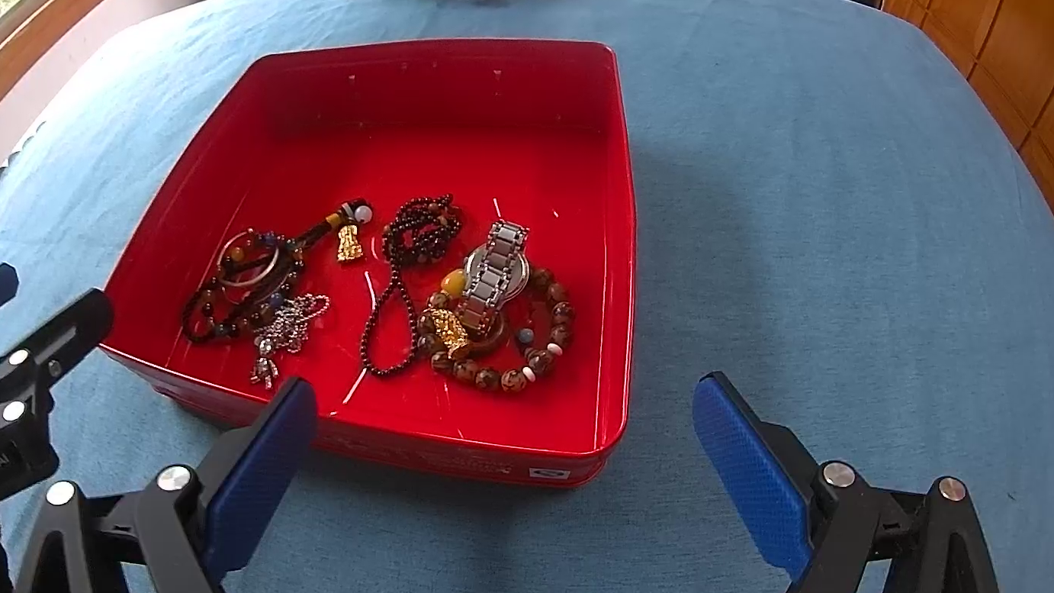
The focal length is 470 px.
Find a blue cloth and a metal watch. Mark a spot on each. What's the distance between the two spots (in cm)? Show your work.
Blue cloth: pixel (849, 245), depth ≈ 24.1 cm
Metal watch: pixel (498, 269), depth ≈ 22.0 cm
Gap in the image plane ≈ 22.5 cm
Depth gap = 24.1 - 22.0 = 2.1 cm
Straight-line distance = sqrt(gap in the image plane^2 + depth gap^2) = sqrt(22.5^2 + 2.1^2) = 22.6 cm
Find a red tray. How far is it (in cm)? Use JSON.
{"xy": [515, 128], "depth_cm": 31.7}
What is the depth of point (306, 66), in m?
0.290
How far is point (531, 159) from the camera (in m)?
0.299
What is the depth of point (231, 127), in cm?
27.2
